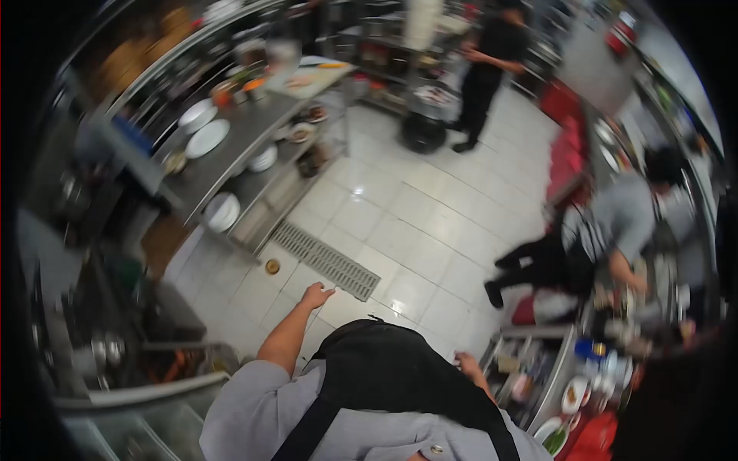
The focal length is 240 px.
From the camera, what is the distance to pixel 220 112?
87.1 cm

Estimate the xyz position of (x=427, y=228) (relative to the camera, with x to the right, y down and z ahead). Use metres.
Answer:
(0.388, -0.101, 1.671)

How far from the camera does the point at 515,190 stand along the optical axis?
1.778 meters

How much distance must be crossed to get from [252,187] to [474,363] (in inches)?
53.10

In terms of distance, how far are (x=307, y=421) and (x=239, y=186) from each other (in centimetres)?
133.5

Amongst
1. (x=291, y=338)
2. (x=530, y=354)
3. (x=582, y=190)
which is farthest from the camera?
(x=582, y=190)

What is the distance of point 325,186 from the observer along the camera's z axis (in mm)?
1662

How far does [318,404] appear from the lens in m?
0.186

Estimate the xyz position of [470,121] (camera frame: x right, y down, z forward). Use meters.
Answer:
(0.727, -0.920, 1.505)

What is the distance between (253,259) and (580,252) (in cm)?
181.6

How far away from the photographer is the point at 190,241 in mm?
1397

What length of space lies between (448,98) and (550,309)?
1455 millimetres

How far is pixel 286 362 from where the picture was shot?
1.242ft

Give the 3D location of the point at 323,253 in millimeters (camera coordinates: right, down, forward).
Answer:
(-340, 74, 1575)

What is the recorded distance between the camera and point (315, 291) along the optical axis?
2.339ft

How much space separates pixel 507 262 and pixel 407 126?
47.93 inches

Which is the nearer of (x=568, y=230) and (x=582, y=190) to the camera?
(x=568, y=230)

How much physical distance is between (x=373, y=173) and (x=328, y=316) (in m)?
1.068

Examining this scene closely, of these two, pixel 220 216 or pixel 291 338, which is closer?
pixel 291 338

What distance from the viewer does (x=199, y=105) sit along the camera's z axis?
0.766 metres

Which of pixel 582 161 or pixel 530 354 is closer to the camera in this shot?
pixel 530 354

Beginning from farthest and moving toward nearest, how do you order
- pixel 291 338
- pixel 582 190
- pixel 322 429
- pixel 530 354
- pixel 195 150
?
pixel 582 190
pixel 530 354
pixel 195 150
pixel 291 338
pixel 322 429

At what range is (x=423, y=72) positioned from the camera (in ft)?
5.448
